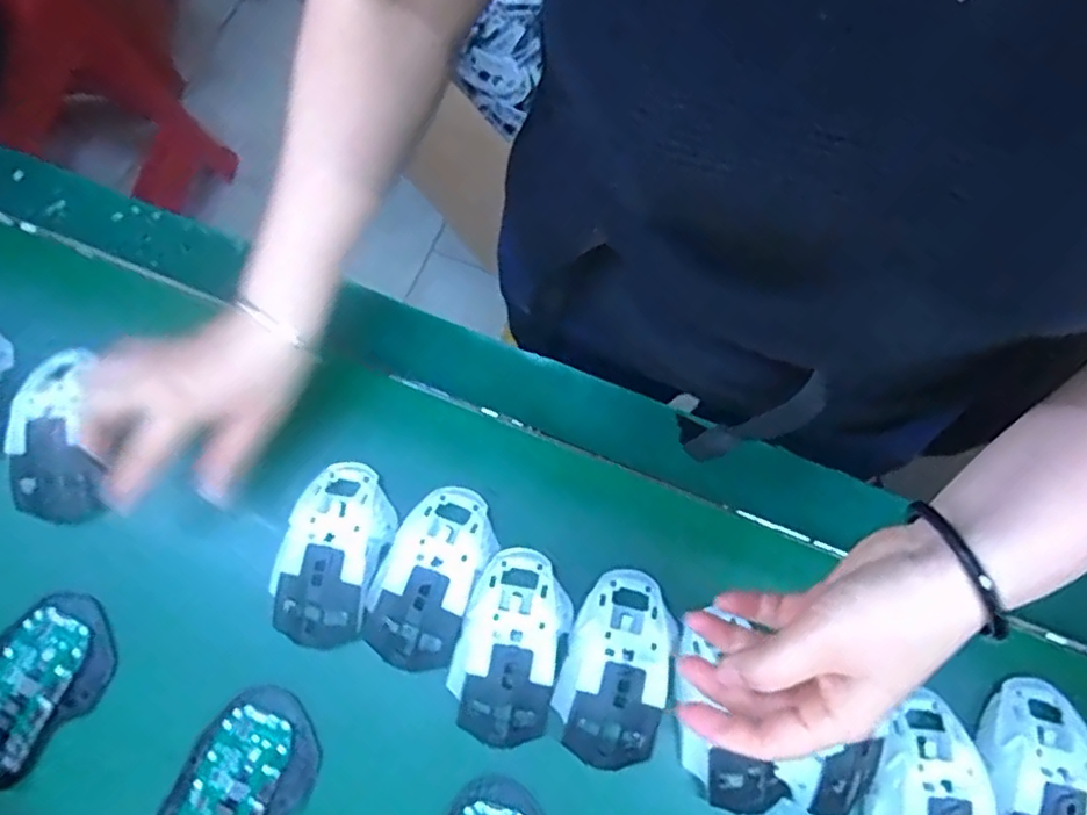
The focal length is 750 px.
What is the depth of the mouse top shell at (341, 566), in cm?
47.7
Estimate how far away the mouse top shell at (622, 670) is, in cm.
46.2
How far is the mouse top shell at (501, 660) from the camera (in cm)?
46.3
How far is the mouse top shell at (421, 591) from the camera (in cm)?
47.7
